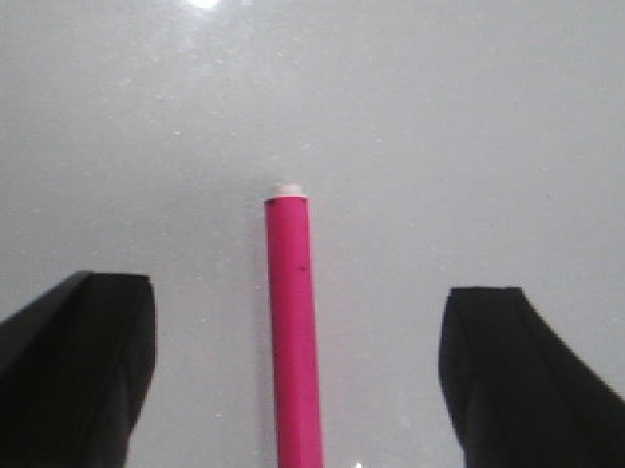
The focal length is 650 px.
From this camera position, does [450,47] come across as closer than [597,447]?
No

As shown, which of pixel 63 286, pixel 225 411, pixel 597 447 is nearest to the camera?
pixel 597 447

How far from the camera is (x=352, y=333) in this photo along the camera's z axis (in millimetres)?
241

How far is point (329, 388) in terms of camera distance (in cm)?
23.9

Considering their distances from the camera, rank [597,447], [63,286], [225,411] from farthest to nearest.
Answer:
[225,411] > [63,286] > [597,447]

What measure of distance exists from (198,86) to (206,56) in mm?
12

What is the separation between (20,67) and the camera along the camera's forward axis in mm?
247

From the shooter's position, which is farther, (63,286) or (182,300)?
(182,300)

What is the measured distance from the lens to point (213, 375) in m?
0.238

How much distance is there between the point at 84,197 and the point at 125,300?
0.152 m

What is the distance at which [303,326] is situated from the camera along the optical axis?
226 mm

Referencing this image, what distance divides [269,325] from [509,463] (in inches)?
6.58

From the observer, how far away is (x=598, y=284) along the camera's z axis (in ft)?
0.809

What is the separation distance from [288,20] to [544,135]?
0.109 metres

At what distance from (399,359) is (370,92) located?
10.0 centimetres

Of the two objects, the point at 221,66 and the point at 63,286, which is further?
the point at 221,66

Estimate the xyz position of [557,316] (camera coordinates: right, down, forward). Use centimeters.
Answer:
(8.9, 3.0, 24.5)

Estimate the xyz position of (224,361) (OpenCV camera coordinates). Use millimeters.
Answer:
(-31, 45, 239)

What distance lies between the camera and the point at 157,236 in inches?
9.53

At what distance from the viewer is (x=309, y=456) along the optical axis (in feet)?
0.731

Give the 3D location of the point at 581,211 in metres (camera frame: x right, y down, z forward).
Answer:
(0.101, -0.009, 0.249)

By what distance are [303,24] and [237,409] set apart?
0.146 m

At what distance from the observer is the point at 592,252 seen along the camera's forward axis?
248mm
